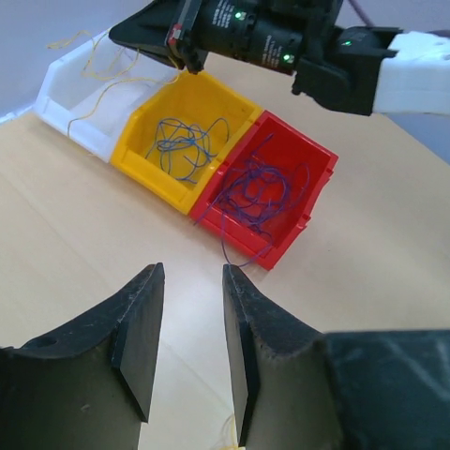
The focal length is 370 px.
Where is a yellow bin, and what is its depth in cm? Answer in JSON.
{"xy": [197, 100], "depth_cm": 52.3}
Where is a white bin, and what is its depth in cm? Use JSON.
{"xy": [69, 94], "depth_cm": 49.1}
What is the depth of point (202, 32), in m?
0.365
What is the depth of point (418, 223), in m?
0.577
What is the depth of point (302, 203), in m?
0.458
